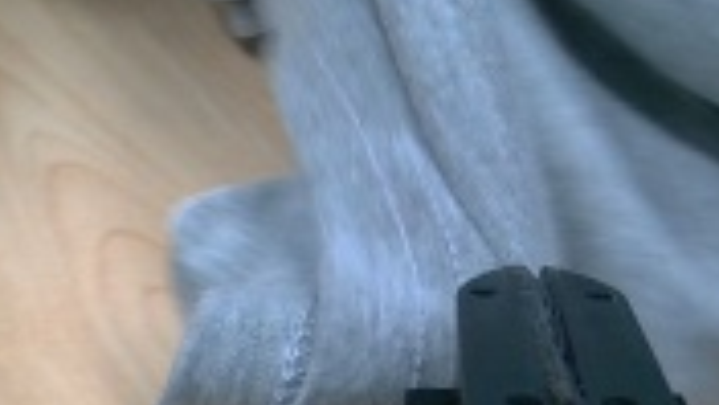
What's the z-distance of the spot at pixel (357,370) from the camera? About 4.4 inches.
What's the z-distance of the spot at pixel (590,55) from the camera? About 6.5 inches.
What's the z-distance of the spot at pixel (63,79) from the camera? About 10.3 inches.
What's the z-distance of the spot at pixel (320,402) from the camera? About 4.5 inches.
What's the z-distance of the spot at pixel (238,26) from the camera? About 10.4 inches.
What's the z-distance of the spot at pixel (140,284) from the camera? About 8.2 inches.
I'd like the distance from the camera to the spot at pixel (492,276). About 4.4 inches.
